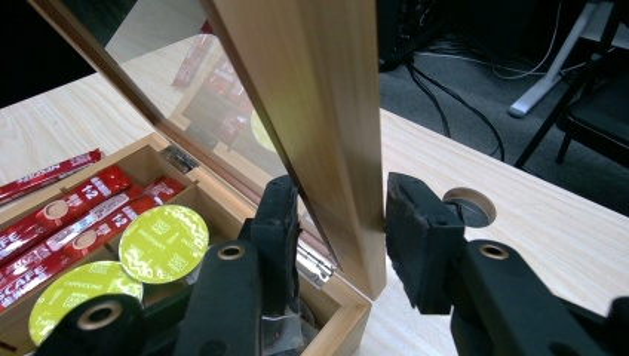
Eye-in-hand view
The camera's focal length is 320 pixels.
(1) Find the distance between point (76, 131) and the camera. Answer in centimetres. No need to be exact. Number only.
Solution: 40
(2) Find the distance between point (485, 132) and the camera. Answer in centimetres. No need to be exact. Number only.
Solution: 141
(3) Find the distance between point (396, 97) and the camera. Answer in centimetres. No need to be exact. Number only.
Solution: 159
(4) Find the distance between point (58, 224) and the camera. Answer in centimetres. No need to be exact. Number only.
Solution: 22
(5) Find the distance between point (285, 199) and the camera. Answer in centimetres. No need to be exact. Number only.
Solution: 8
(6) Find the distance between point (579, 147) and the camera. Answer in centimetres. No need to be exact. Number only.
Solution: 133
